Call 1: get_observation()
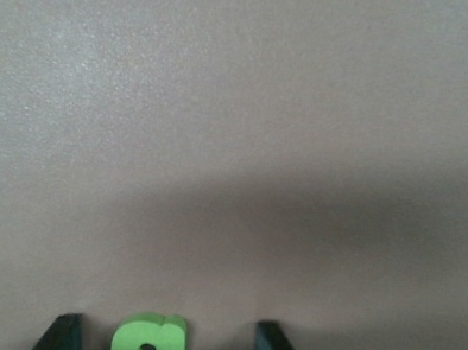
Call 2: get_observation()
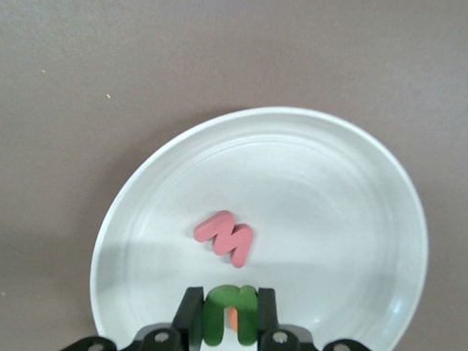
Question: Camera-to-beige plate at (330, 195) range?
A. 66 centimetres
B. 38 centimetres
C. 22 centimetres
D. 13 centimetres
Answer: C

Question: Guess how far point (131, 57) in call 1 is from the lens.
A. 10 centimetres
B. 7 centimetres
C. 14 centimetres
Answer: C

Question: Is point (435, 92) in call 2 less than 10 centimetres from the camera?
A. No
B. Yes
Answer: A

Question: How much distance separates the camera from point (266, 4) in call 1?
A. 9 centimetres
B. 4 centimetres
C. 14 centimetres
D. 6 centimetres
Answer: C

